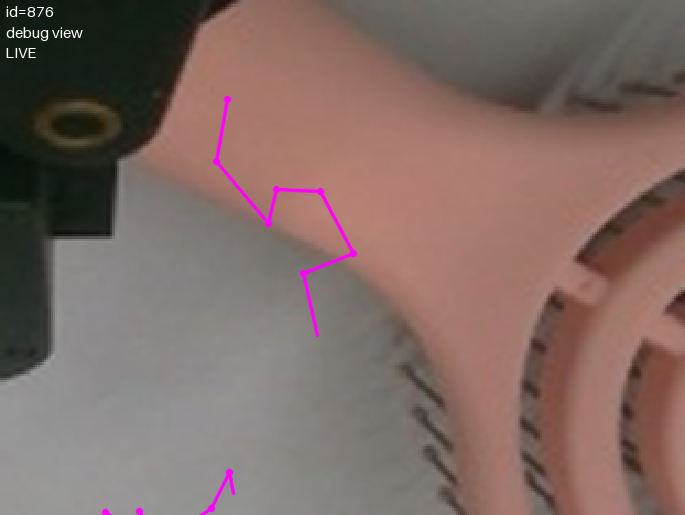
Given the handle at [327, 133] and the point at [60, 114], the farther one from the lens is the handle at [327, 133].
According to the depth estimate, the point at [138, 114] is 70 millimeters from the camera.
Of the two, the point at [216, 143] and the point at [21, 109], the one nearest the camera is the point at [21, 109].
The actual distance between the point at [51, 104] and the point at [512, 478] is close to 69 millimeters.
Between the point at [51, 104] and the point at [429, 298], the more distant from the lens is the point at [429, 298].
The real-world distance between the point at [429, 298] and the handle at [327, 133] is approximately 20 millimeters.
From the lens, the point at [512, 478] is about 116 millimeters away.
